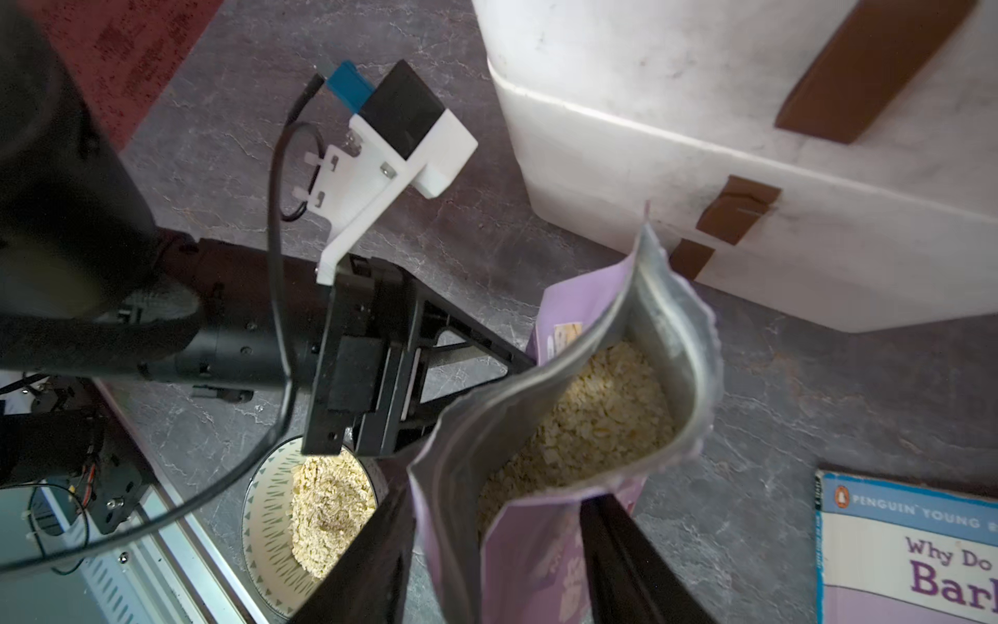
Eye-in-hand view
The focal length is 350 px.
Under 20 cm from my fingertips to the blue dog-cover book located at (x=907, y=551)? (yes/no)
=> No
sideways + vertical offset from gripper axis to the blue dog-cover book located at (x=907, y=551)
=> Right 25.2 cm, then down 13.3 cm
